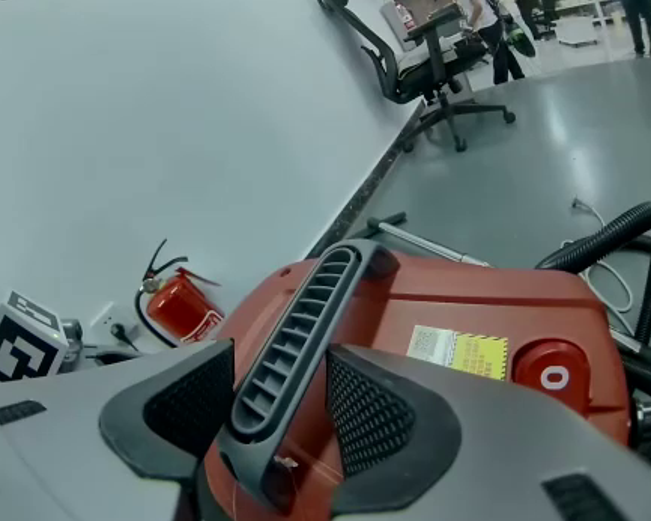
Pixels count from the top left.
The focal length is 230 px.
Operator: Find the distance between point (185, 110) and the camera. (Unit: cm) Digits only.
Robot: 48.9
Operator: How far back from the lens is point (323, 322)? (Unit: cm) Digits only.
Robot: 9.6
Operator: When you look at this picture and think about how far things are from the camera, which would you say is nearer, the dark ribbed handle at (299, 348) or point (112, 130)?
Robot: dark ribbed handle at (299, 348)
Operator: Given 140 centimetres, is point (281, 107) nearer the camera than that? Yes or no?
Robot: yes
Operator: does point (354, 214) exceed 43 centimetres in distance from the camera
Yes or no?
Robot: yes
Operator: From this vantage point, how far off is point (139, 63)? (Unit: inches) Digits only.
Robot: 14.1
